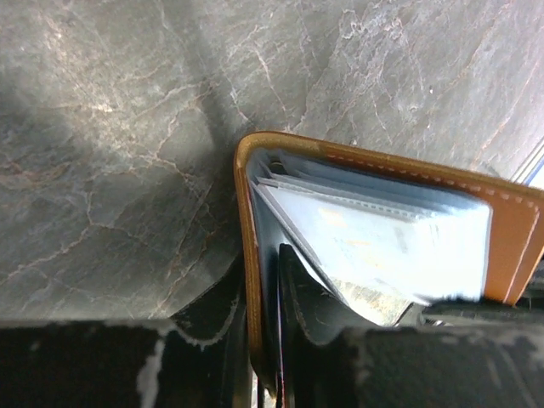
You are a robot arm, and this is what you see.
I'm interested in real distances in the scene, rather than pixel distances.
What is the distance between the spot at pixel (342, 201) and the spot at pixel (463, 265), measured point to point? 0.049 m
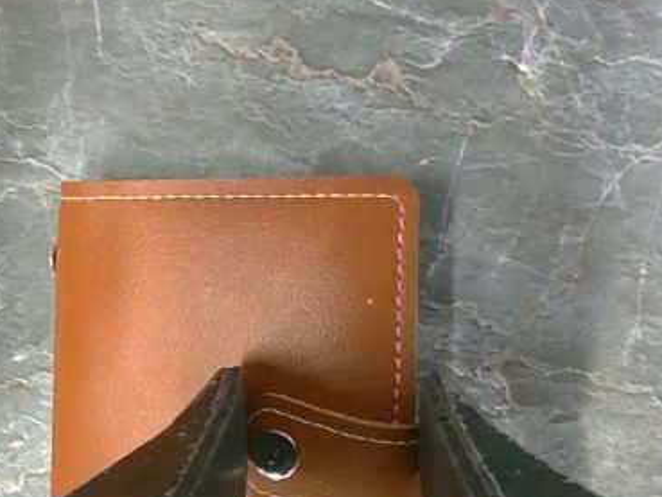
What is the distance between the spot at pixel (139, 158) and the spot at pixel (135, 257), measured point to point? 0.030 m
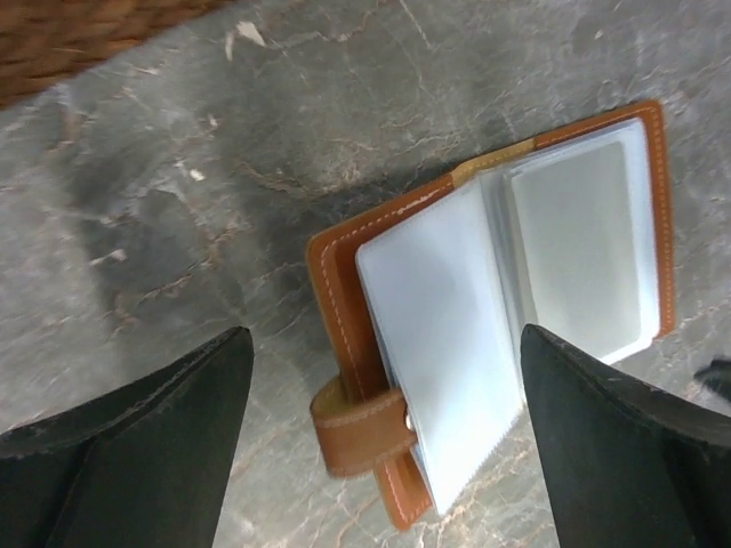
What is the distance between the spot at pixel (511, 468) and the spot at pixel (396, 369), measured point to point? 0.112 m
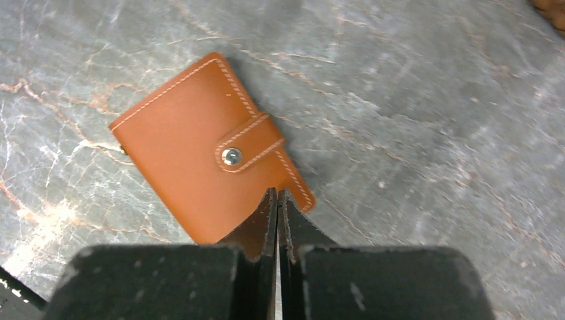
What is the distance between the spot at pixel (352, 185) and the spot at pixel (486, 256), measured point to point? 0.109 m
